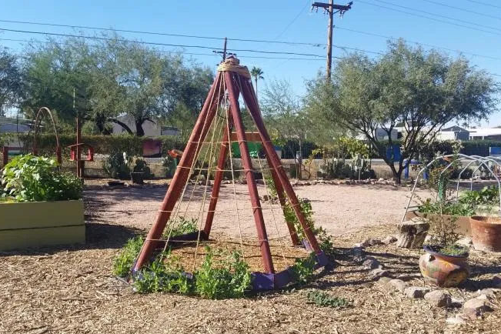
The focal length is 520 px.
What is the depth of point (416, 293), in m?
4.895
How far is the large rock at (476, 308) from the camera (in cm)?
453.1
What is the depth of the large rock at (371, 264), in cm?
592.2
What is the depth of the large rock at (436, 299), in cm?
469.1
